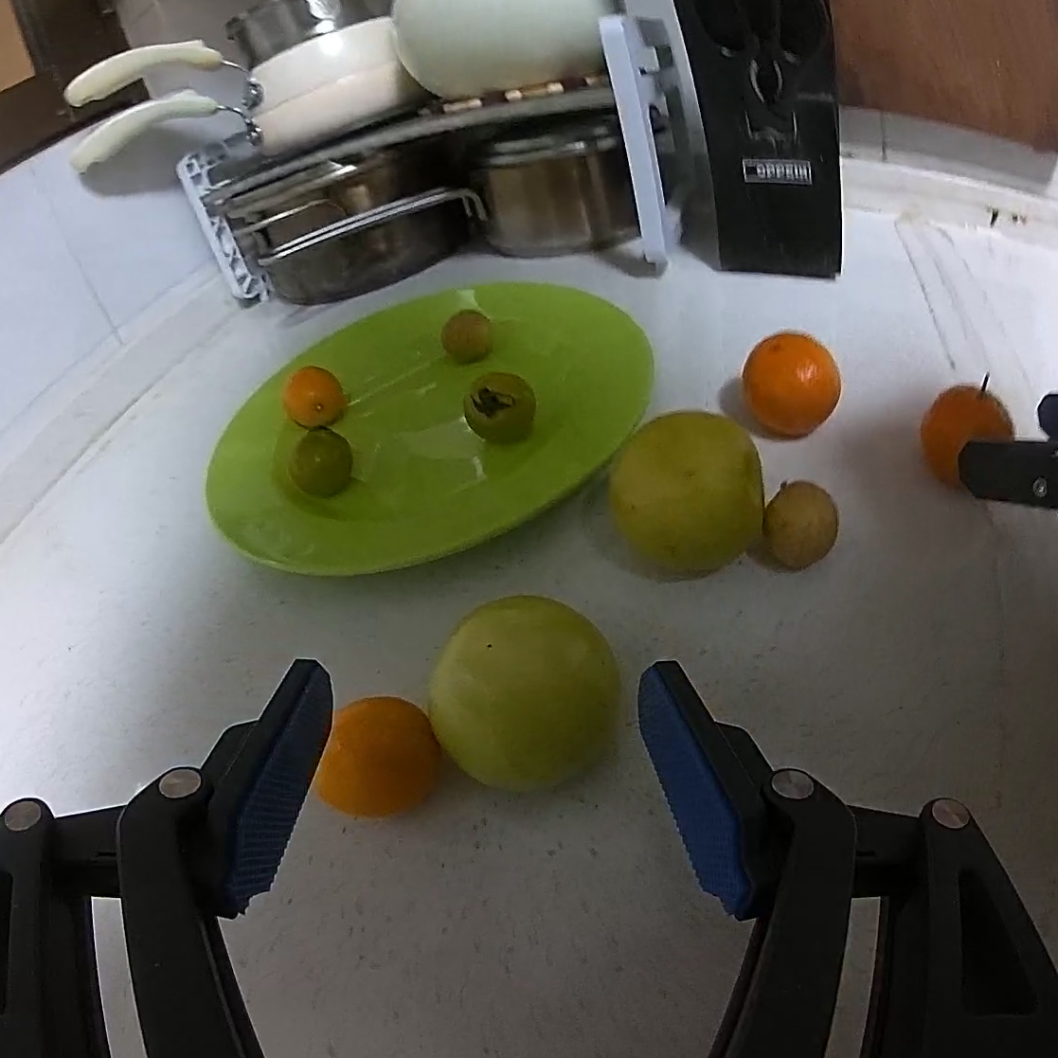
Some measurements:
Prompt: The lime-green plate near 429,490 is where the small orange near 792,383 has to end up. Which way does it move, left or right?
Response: left

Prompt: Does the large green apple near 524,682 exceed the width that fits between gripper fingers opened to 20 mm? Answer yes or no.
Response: yes

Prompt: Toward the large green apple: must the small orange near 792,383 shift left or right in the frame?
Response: left

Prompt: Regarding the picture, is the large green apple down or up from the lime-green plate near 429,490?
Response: down

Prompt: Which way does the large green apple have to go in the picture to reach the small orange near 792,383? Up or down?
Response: up

